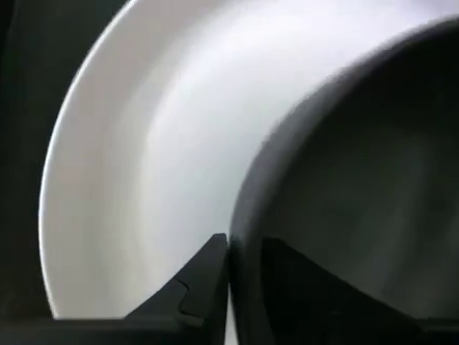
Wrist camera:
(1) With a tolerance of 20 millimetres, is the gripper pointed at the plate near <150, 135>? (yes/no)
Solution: no
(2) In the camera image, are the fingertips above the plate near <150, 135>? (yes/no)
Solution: no
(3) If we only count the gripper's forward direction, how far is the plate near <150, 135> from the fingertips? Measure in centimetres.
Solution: about 4.3 centimetres
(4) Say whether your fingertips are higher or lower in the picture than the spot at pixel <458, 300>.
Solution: higher
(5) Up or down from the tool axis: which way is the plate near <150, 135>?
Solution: up
